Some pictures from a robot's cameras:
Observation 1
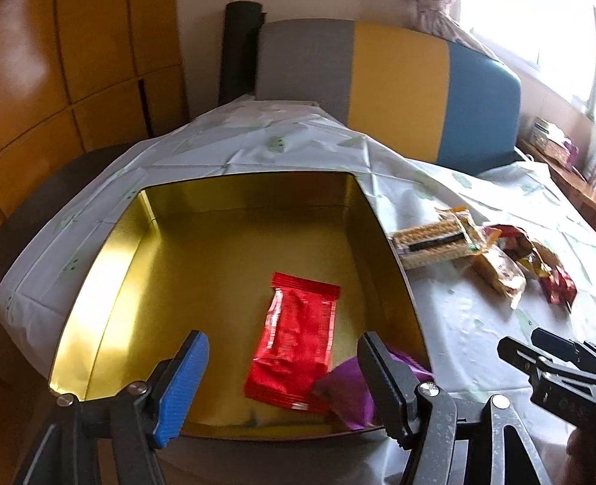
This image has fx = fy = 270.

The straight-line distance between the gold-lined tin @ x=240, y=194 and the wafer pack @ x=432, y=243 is 23.7 cm.
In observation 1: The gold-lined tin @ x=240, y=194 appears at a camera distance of 32.8 cm.
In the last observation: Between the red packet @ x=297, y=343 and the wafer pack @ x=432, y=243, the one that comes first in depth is the red packet.
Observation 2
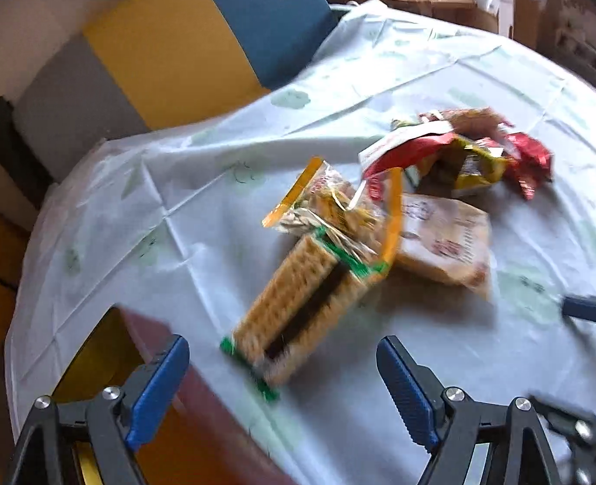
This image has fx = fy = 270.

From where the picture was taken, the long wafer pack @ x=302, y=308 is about 14.6 cm away.
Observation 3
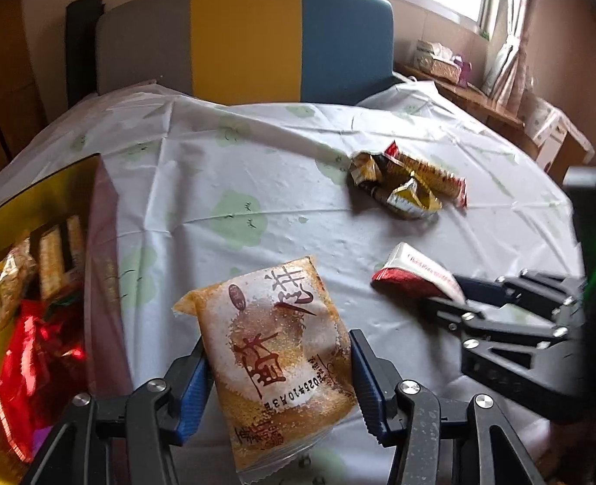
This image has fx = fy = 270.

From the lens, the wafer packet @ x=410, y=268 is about 18.1 cm away.
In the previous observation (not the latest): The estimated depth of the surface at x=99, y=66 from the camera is 49.0 cm.
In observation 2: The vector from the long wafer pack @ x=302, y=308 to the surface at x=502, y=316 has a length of 13.5 cm.
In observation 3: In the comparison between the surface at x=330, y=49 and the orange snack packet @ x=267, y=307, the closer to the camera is the orange snack packet @ x=267, y=307.
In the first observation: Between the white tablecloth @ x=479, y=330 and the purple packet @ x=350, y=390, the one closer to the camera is the purple packet.
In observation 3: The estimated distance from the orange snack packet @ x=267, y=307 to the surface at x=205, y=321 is 2.4 cm.
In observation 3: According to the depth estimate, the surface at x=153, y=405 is 5.8 cm from the camera.
